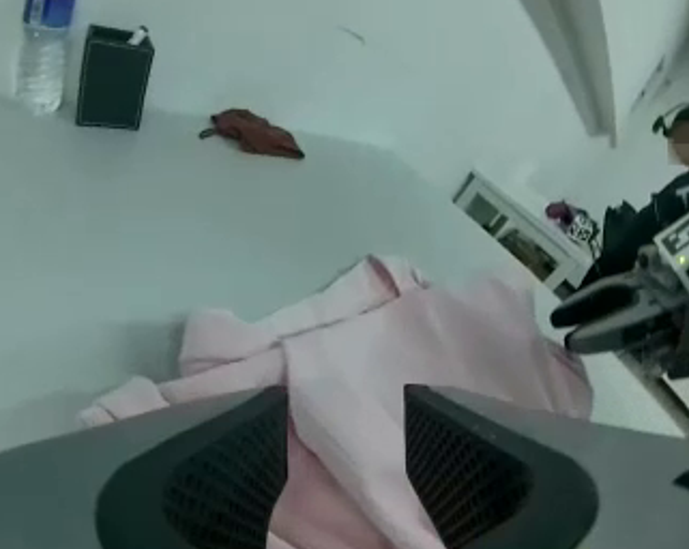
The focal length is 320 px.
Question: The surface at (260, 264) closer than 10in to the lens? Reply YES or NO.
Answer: NO.

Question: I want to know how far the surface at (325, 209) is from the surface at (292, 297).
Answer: 7.6in.

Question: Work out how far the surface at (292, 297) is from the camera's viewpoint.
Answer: 12.3in.

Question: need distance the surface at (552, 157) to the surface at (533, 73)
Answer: 44.8in.

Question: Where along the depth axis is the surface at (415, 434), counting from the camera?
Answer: 3.9in.

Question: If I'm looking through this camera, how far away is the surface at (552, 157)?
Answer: 74.8in.

